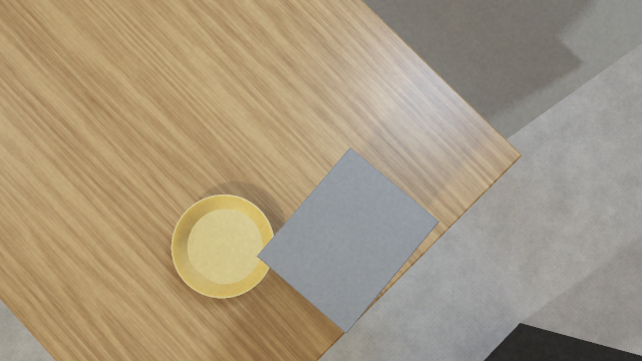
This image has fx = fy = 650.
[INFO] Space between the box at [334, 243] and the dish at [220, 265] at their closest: 5 millimetres
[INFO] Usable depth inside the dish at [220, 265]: 14 millimetres
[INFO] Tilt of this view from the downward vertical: 8°
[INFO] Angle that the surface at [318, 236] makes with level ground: 0°
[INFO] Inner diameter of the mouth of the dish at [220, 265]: 103 millimetres
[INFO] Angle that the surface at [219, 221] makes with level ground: 0°
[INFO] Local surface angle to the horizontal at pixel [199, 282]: 46°
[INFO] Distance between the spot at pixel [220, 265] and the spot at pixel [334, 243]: 249 millimetres
